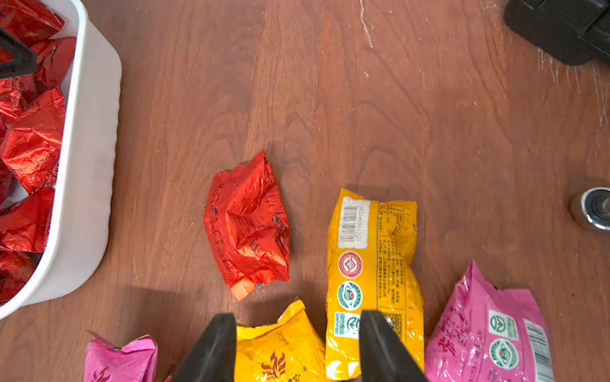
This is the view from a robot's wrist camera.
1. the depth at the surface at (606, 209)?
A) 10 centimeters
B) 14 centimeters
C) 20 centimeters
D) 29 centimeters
C
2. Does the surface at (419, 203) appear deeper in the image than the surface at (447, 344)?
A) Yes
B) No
A
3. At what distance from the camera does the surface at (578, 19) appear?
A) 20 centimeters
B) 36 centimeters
A
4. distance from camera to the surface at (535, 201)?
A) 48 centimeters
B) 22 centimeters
B
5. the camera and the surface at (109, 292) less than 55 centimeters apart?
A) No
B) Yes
B
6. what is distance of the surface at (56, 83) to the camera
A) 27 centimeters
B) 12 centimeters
A
